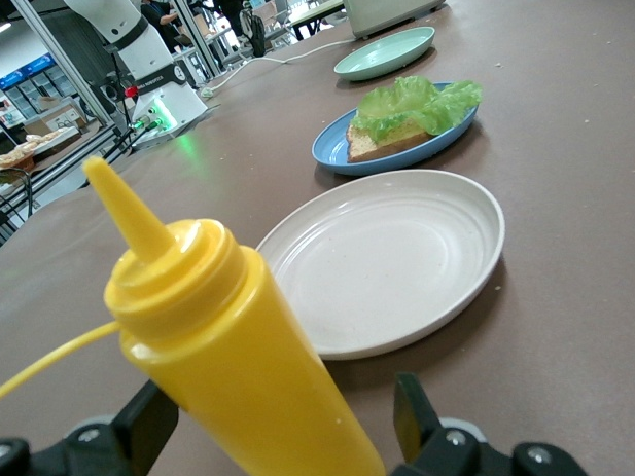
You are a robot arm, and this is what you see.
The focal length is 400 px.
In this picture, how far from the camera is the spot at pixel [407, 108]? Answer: 0.446 m
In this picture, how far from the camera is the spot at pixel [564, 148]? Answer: 0.336 m
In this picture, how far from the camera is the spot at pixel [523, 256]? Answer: 0.259 m
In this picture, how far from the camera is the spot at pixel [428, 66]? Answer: 0.660 m
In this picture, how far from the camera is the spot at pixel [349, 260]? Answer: 0.317 m
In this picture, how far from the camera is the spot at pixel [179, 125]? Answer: 1.005 m
